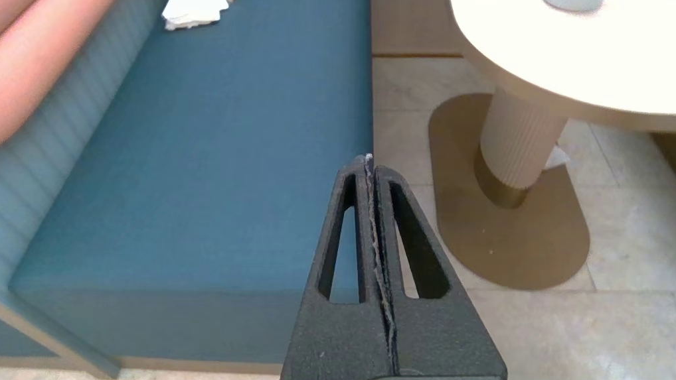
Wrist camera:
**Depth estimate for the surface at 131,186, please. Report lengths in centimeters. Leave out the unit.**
69.4

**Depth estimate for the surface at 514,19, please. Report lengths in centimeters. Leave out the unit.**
40.7

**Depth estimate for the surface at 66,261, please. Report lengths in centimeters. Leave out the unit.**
60.9

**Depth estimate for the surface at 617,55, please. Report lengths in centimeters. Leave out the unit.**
37.7

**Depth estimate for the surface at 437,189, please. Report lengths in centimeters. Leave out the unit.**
126.3

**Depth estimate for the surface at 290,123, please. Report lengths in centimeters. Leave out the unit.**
77.3

